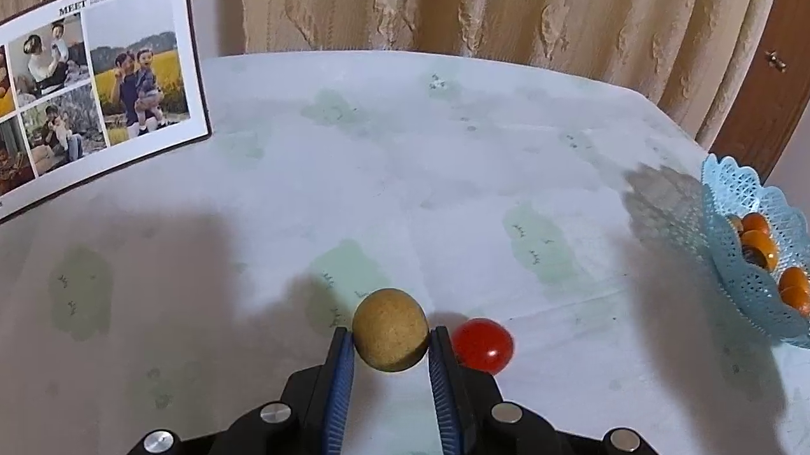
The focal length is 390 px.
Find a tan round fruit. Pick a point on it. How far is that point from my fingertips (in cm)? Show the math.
Where the fingertips would meet: pixel (390, 341), depth: about 13.1 cm
Tan round fruit: pixel (389, 322), depth: about 11.4 cm
Ahead = object depth - fingertip depth = 11.4 - 13.1 = -1.7 cm
Right of the fingertips: about 0.0 cm
Down from the fingertips: about -1.0 cm
Straight-line distance = sqrt(ahead^2 + right^2 + down^2) = sqrt((-1.7)^2 + 0.0^2 + (-1.0)^2) = 2.0 cm
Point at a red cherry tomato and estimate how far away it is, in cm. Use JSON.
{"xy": [481, 342], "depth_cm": 15.9}
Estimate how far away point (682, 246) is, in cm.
25.6
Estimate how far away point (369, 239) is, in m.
0.223
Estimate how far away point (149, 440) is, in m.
0.061
